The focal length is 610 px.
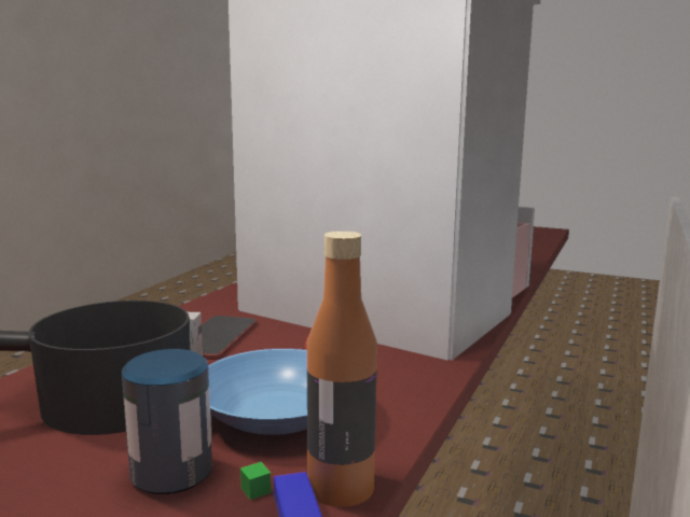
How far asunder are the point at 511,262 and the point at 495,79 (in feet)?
1.019

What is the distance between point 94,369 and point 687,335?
32.11 inches

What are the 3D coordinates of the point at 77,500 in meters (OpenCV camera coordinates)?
(-0.231, 0.209, 0.531)

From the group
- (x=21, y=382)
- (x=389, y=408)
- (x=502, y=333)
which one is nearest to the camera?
(x=389, y=408)

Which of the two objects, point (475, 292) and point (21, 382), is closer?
point (21, 382)

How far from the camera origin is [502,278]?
982 millimetres

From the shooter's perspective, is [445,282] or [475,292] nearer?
[445,282]

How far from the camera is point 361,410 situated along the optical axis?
51.0 centimetres

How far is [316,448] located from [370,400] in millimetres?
63

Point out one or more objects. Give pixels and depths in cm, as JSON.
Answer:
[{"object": "bottle", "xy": [342, 381], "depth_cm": 49.8}, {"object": "phone", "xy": [223, 334], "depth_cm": 90.9}, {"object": "pot", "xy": [94, 375], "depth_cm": 62.1}, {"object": "bowl", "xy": [261, 391], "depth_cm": 72.8}]

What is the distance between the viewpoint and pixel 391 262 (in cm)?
86.2

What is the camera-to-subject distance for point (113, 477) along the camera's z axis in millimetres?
564

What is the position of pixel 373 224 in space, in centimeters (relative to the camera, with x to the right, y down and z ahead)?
(4.0, -4.8, 86.7)

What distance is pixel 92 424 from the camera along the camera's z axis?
63.5 cm

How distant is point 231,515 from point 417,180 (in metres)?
0.480

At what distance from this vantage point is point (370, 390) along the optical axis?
20.19 inches

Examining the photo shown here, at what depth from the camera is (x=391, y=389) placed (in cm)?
75.1

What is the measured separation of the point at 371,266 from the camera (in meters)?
0.882
